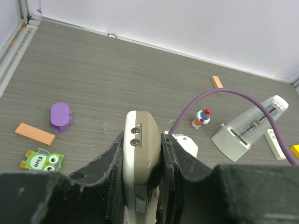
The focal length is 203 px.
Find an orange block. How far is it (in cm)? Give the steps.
Pixel: (35, 134)
Opposite edges: (17, 127), (53, 141)
Apparent size = sqrt((53 - 17)^2 + (141 - 127)^2) = 39 px
Actual size: about 8.1 cm
Distance from the camera = focal length * actual size / apparent size = 203 * 8.1 / 39 = 42.2 cm
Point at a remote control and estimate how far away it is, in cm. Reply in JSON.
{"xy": [141, 125], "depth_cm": 11.5}
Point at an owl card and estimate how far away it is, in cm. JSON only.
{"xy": [42, 160], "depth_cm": 39.4}
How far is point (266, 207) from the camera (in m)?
0.031
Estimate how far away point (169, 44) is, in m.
0.800
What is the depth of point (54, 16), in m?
0.693
